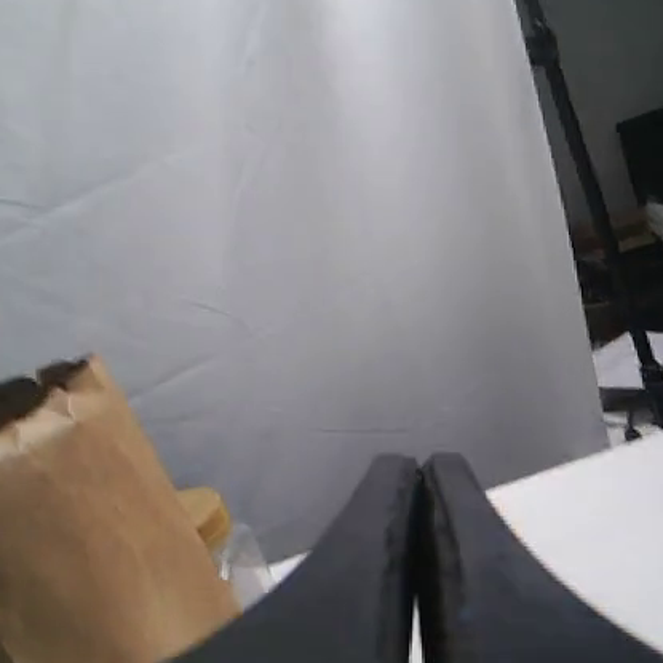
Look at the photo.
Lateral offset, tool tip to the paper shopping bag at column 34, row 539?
12.1 centimetres left
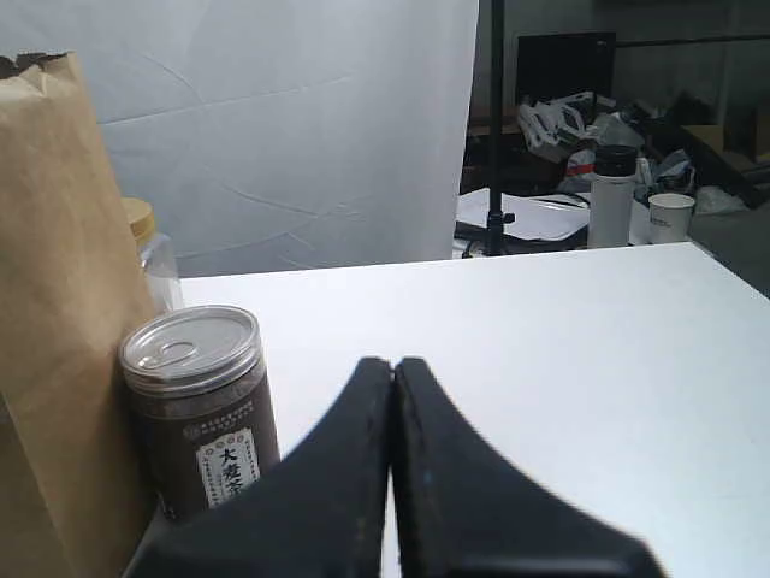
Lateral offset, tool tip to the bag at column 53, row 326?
14.6 centimetres left
